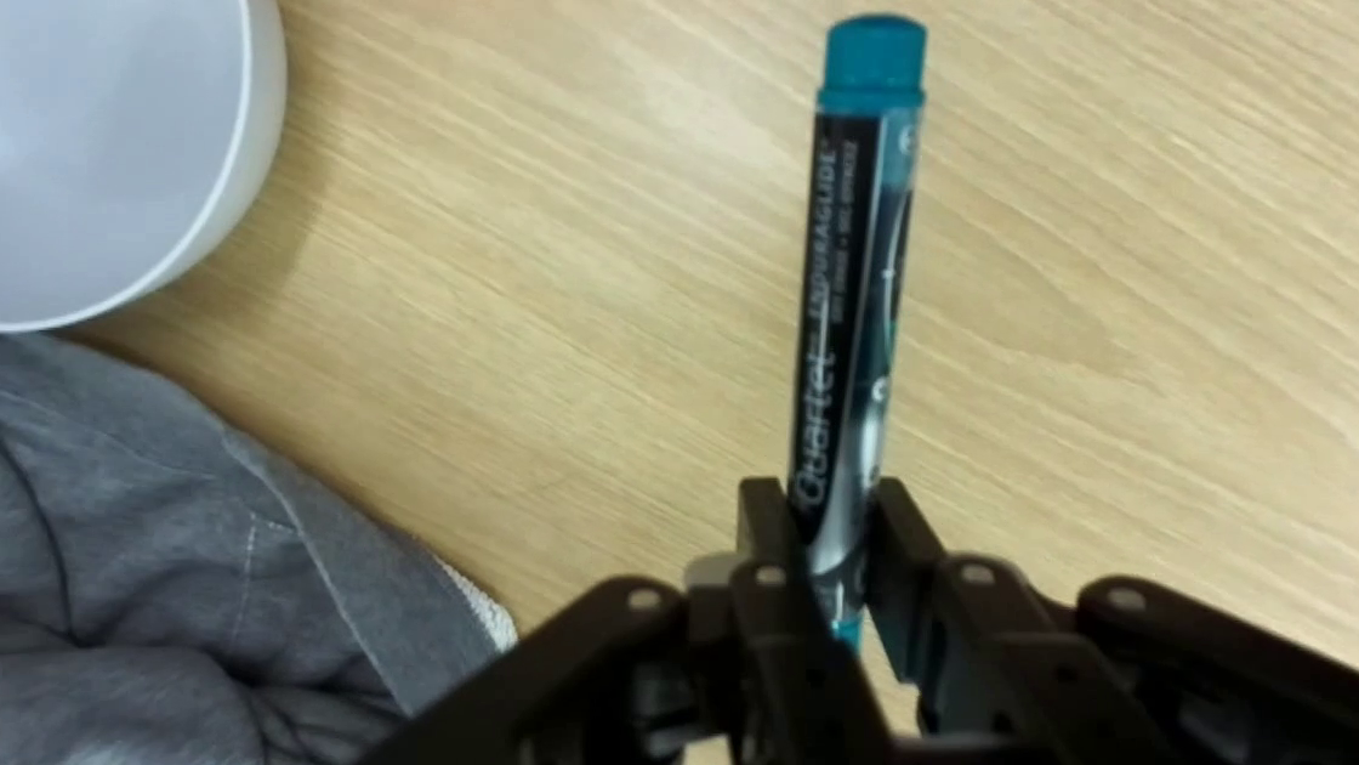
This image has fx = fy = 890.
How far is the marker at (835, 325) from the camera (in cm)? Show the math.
Actual size ≈ 1.4 cm
Edges: (801, 322), (893, 332)
Size in the image = √((893 - 801)² + (332 - 322)²) = 93 px
Depth = focal length · actual size / size in the image = 890 · 1.4 / 93 = 13.4 cm
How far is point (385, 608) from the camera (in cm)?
31.0
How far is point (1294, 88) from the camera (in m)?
0.281
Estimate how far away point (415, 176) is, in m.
0.310
